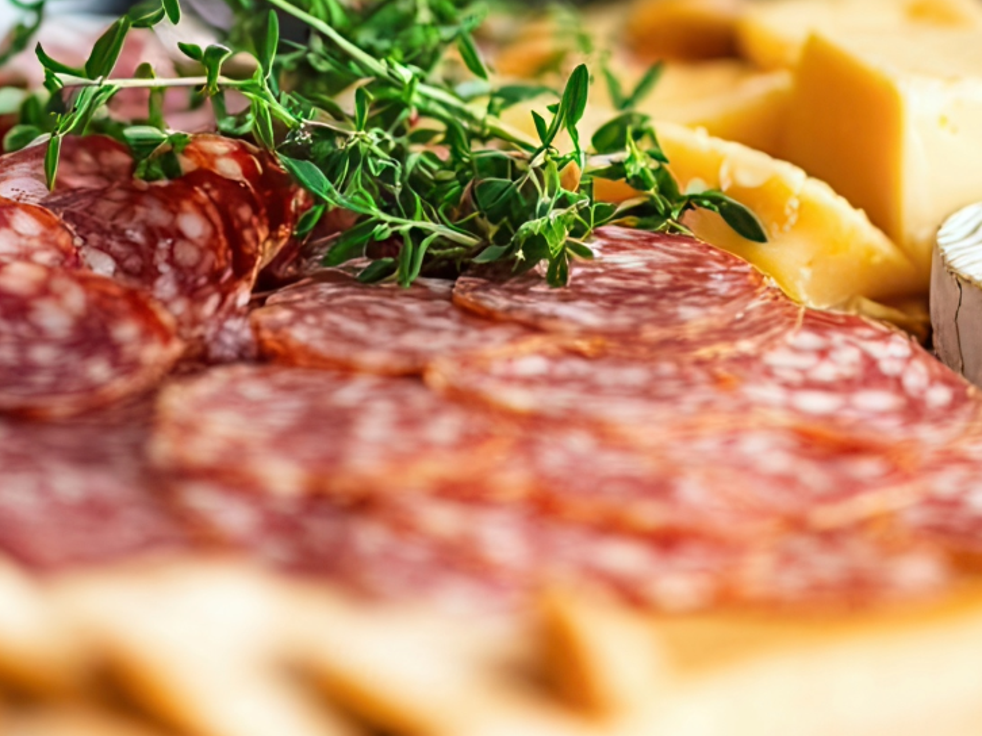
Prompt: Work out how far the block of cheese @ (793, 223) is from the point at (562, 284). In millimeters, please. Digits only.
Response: 59

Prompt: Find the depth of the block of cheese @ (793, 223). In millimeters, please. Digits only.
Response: 395

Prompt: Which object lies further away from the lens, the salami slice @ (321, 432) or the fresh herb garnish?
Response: fresh herb garnish

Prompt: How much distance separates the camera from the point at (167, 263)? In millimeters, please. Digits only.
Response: 363

